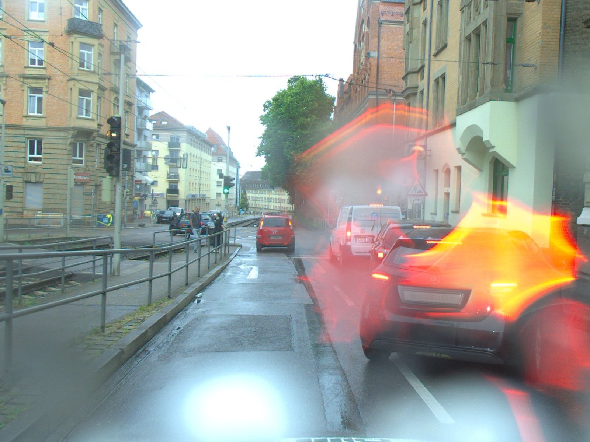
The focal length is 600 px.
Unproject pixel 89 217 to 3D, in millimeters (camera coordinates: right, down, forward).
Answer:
(-16088, -267, 47221)

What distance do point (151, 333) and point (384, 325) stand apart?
299cm

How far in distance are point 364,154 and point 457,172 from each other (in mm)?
32991

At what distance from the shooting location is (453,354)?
18.0ft

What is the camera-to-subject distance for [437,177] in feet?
90.0

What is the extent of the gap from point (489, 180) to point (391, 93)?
115 ft

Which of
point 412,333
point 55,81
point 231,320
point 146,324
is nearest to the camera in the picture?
point 412,333

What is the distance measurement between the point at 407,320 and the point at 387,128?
49.8 meters

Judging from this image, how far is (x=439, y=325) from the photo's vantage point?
5548 mm

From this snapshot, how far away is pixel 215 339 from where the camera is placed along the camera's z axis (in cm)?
725

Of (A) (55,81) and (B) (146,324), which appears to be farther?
(A) (55,81)

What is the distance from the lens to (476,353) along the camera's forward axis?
17.6 ft

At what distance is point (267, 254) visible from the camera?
78.3 ft

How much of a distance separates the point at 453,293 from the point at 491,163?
619 inches

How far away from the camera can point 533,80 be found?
16520 mm

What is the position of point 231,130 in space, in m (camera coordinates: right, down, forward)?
(-2.98, -4.01, 27.84)

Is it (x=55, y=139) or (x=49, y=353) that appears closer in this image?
(x=49, y=353)

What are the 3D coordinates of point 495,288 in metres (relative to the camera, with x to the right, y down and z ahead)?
(1.81, 0.59, 5.35)

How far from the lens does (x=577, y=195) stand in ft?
53.1

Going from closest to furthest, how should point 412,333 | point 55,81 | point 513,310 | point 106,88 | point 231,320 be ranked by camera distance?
1. point 513,310
2. point 412,333
3. point 231,320
4. point 55,81
5. point 106,88

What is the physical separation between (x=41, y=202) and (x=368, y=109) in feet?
96.4

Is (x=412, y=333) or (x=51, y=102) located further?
(x=51, y=102)

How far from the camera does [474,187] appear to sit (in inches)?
845
